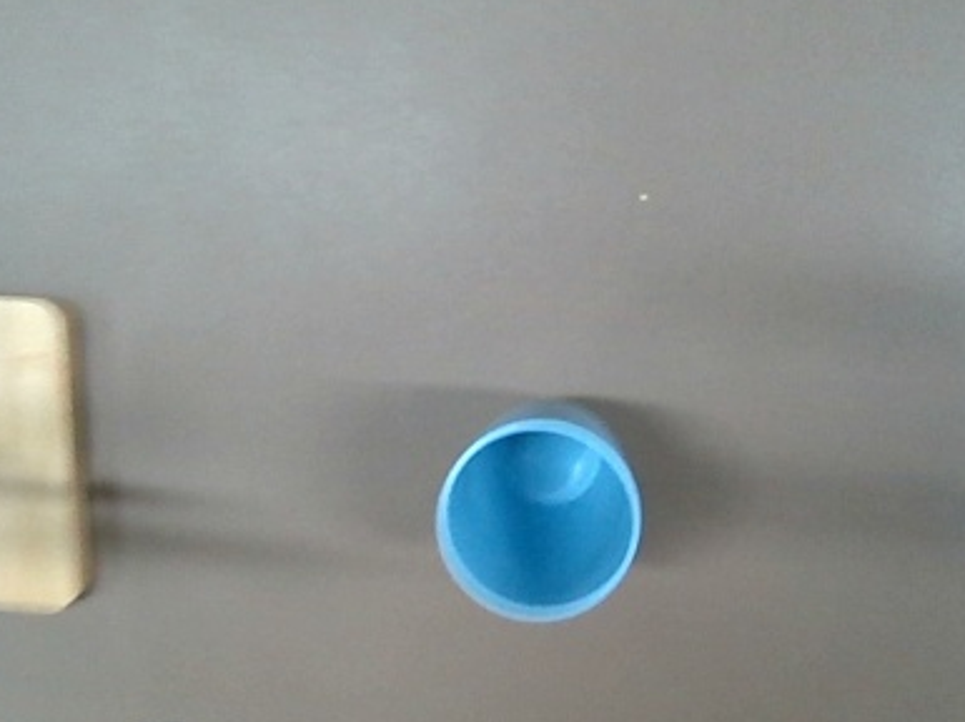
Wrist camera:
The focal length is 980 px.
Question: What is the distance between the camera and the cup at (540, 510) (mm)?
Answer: 471

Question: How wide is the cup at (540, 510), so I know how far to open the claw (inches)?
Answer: 3.3

